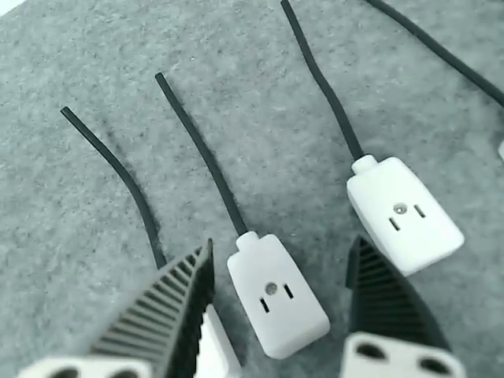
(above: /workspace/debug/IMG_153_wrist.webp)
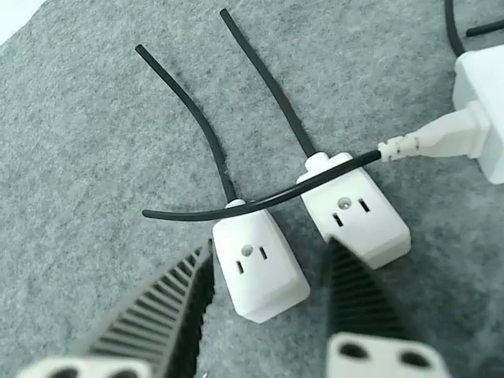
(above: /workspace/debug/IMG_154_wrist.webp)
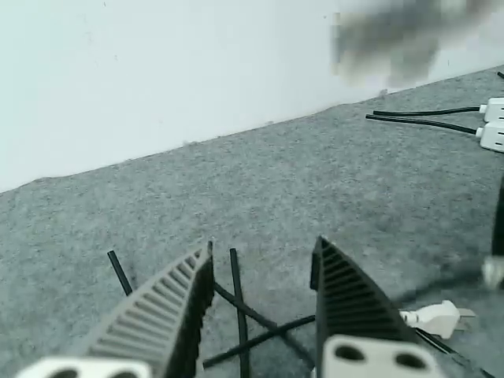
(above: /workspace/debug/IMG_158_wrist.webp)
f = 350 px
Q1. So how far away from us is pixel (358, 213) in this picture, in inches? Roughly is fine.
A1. Looks like 14 inches.

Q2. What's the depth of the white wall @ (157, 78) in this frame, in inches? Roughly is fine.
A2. Roughly 17 inches from the viewpoint.

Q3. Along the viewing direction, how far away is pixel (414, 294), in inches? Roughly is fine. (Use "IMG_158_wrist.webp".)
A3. It's roughly 10 inches from the lens.

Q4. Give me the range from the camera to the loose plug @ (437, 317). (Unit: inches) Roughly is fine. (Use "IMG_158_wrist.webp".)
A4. Depth: 9 inches.

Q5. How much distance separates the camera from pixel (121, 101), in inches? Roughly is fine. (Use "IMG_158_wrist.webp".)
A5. Maybe 17 inches.

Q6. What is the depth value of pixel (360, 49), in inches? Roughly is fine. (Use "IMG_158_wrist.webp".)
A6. About 20 inches.

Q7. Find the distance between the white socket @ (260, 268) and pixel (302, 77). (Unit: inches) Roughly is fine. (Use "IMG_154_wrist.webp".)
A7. roughly 5 inches

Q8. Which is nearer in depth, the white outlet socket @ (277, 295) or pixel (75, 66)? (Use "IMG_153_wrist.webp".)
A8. It's the white outlet socket @ (277, 295).

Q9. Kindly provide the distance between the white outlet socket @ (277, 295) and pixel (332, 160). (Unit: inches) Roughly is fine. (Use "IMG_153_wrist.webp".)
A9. Around 3 inches, point to point.

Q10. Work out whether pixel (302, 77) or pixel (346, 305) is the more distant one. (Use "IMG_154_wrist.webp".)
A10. That's pixel (302, 77).

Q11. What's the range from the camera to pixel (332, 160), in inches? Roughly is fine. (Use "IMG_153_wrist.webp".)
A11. I'd estimate 8 inches.

